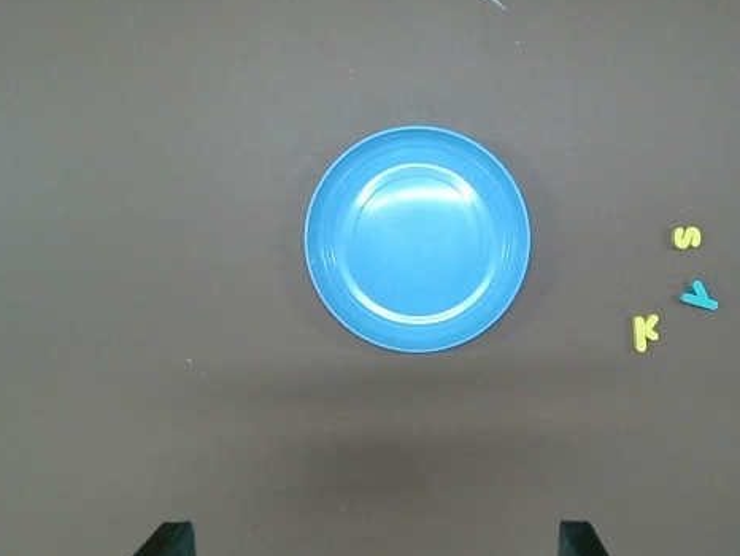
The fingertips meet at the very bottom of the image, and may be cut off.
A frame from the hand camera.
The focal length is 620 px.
1. In which direction and by how much should the end effector translate sideways to align with the blue plate located at (x=418, y=220)?
right 1.0 cm
2. In gripper-forward terms, how far away is the blue plate located at (x=418, y=220) from the tips?
40.1 cm
3. In the gripper's own coordinates, how far up or down is the blue plate located at (x=418, y=220) from its approach axis?
up 10.2 cm
